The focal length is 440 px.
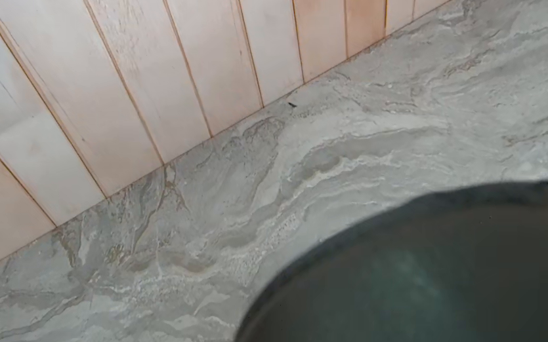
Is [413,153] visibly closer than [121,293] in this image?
No

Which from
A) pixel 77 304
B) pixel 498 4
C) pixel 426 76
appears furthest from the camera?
pixel 498 4

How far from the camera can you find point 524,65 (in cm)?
54.0

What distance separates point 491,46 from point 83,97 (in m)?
0.49

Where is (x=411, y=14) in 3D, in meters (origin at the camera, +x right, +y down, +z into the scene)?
(0.183, -0.200, 0.598)

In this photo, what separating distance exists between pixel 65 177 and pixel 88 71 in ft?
0.40

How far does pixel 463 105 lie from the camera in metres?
0.52

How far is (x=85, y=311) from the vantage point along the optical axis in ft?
1.43

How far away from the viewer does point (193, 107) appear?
501mm

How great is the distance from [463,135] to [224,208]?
0.884 feet

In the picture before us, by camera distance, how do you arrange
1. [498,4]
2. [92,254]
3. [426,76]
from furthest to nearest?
[498,4], [426,76], [92,254]

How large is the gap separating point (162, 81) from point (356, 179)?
0.23m

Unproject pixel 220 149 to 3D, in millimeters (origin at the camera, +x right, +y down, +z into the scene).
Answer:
(-68, -26, 527)

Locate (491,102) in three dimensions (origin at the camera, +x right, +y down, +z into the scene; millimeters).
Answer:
(242, -75, 517)

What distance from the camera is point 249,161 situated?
1.681 ft

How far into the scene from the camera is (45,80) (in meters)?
0.39

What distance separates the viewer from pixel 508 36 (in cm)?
56.9

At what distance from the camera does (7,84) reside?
371mm

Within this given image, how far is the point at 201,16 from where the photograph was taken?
0.43 m

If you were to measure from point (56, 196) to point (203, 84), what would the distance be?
201mm

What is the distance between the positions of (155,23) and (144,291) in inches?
9.80

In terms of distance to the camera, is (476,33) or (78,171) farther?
(476,33)
